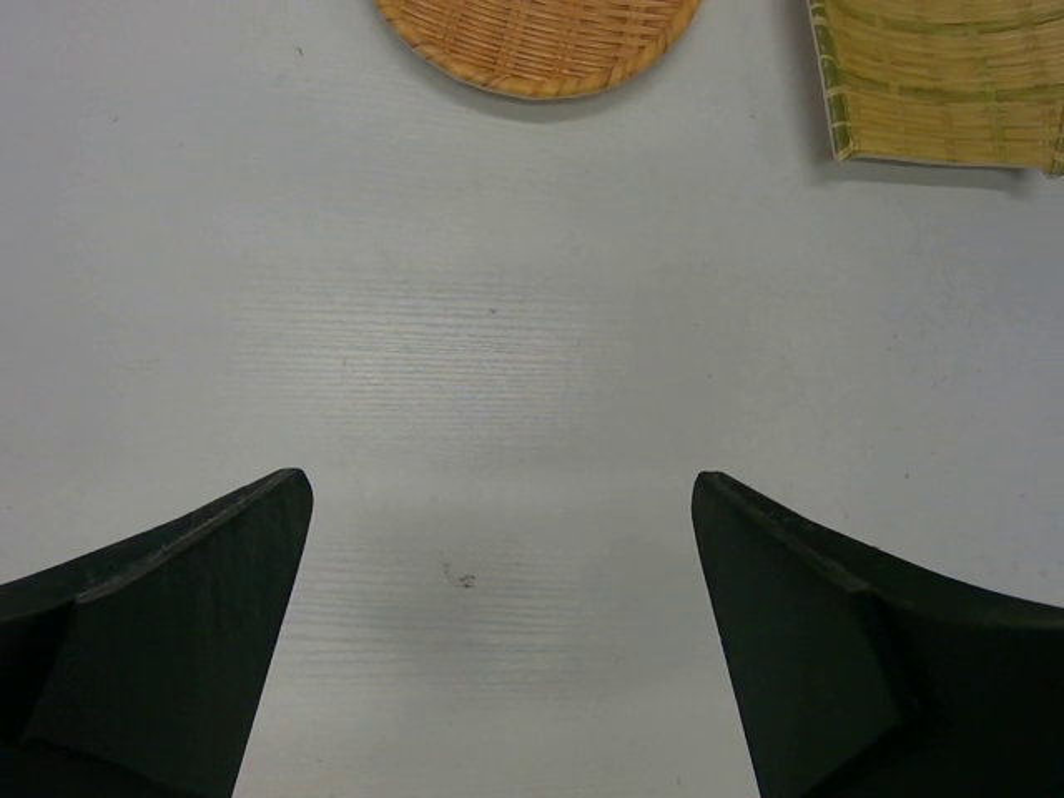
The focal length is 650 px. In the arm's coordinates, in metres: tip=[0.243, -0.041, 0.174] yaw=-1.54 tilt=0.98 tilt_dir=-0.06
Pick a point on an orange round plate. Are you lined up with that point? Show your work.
Orange round plate: at (541, 42)
Where the gripper would land, going straight down: (470, 476)
Offset right in the picture ≈ 0.030 m
Offset up in the picture ≈ 0.207 m
Picture right, in the arm's axes = (cos(yaw), sin(yaw)) = (cos(-1.54), sin(-1.54)) = (0.031, -1.000)
Picture up, in the arm's axes = (-sin(yaw), cos(yaw)) = (1.000, 0.031)
Move = offset right * picture right + offset up * picture up = 0.030 * (0.031, -1.000) + 0.207 * (1.000, 0.031) = (0.208, -0.024) m
Goal = tip + move = (0.243, -0.041) + (0.208, -0.024) = (0.451, -0.065) m
Length of the move = sqrt(0.208^2 + (-0.024)^2) = 0.209 m
Lined up (within 0.02 m)? 0.209 >= 0.02, so no
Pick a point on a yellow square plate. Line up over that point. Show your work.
Yellow square plate: at (940, 75)
Where the gripper would land, going straight down: (470, 476)
Offset right in the picture ≈ 0.236 m
Offset up in the picture ≈ 0.205 m
Picture right, in the arm's axes = (cos(yaw), sin(yaw)) = (cos(-1.54), sin(-1.54)) = (0.031, -1.000)
Picture up, in the arm's axes = (-sin(yaw), cos(yaw)) = (1.000, 0.031)
Move = offset right * picture right + offset up * picture up = 0.236 * (0.031, -1.000) + 0.205 * (1.000, 0.031) = (0.212, -0.230) m
Goal = tip + move = (0.243, -0.041) + (0.212, -0.230) = (0.455, -0.271) m
Length of the move = sqrt(0.212^2 + (-0.230)^2) = 0.313 m
Lined up already (within 0.02 m)? 0.313 >= 0.02, so no
